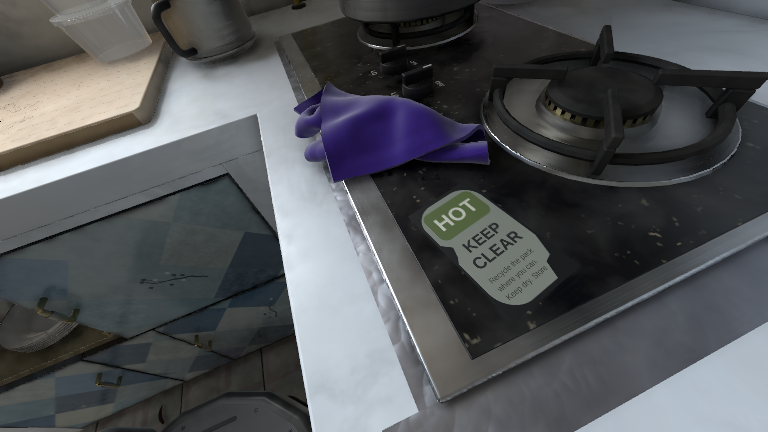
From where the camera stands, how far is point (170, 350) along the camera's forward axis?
75.6cm

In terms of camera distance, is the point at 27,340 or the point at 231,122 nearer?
the point at 231,122

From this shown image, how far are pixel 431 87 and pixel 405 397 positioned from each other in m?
0.327

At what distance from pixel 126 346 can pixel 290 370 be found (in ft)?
1.451

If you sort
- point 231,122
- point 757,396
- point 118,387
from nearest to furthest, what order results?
point 757,396 → point 231,122 → point 118,387

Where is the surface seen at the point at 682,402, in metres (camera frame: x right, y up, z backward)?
(0.157, -0.098, -0.144)

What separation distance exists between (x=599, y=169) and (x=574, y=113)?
0.220ft

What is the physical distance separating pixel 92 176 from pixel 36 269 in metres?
0.225

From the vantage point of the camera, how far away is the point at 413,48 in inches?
17.48

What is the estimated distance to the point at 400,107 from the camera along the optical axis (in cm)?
26.4

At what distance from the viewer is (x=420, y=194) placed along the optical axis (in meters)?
0.248

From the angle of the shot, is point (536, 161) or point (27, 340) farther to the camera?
point (27, 340)

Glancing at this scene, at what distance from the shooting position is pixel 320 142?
0.296m

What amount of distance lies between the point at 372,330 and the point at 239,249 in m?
0.496

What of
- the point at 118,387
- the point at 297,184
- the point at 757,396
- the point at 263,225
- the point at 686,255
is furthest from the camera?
the point at 118,387

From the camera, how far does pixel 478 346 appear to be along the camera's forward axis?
0.166m

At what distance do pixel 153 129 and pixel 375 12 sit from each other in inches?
14.99

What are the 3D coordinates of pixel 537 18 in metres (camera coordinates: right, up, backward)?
(0.264, 0.340, -0.471)

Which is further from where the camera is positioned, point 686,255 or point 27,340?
point 27,340

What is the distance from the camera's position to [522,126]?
0.257 meters

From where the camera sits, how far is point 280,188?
294 mm

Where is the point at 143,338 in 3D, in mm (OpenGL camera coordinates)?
(-594, -303, -676)

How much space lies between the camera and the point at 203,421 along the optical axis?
63.3 centimetres
